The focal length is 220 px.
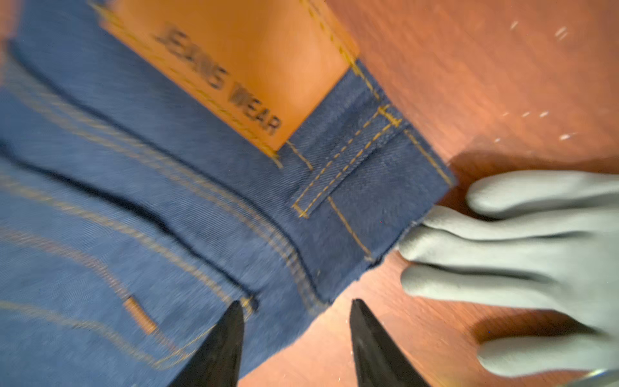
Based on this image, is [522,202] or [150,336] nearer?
[522,202]

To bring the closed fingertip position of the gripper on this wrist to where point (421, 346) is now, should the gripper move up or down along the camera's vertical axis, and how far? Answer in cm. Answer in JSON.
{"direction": "down", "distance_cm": 5.2}

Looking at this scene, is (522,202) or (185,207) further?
(185,207)

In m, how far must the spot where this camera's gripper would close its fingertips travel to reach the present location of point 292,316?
0.059

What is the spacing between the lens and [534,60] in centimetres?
9.1

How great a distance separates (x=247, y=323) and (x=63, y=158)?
0.141 meters

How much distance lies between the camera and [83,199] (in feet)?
0.392

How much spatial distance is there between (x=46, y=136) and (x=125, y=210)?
4.9 cm

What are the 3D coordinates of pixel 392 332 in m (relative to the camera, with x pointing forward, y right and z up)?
(0.150, 0.065, -0.093)

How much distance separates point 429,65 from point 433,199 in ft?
0.185

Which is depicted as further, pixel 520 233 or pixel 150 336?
pixel 150 336

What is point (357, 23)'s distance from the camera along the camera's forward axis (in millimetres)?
96

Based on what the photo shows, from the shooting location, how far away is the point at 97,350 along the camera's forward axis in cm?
16.2

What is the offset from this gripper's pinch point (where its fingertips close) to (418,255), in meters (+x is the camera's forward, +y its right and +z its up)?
(0.015, 0.061, 0.019)

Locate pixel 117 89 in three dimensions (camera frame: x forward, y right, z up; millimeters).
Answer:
(103, -86, 44)

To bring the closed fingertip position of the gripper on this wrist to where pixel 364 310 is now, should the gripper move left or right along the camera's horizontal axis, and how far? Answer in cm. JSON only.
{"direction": "right", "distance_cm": 2.7}

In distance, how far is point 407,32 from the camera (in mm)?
95

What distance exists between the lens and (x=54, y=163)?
0.376 feet

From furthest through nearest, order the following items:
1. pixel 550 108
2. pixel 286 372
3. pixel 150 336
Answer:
1. pixel 286 372
2. pixel 150 336
3. pixel 550 108

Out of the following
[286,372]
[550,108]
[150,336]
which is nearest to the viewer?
[550,108]

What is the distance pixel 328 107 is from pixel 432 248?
0.082 metres

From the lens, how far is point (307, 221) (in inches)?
4.98

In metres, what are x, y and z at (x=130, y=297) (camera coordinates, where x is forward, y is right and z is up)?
(0.142, -0.110, -0.066)

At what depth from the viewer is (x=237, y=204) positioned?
129 mm

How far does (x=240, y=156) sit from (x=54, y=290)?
0.502ft

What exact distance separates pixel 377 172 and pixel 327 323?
11.3cm

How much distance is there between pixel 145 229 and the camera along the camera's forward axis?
0.125 metres
